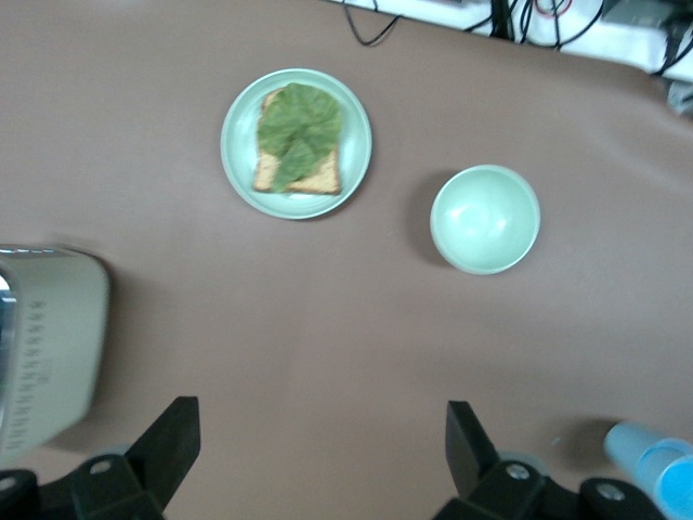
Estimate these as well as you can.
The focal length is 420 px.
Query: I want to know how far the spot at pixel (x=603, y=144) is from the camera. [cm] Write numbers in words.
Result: Fifty-eight centimetres
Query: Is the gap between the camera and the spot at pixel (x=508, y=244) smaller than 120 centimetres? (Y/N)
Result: Y
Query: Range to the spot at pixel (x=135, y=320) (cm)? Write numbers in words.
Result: Sixty centimetres
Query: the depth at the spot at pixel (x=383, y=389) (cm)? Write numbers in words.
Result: Sixty centimetres
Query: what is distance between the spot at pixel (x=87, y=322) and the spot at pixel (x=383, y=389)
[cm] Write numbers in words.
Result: Forty-one centimetres
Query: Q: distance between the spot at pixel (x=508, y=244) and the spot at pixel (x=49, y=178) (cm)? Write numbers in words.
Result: Sixty-five centimetres
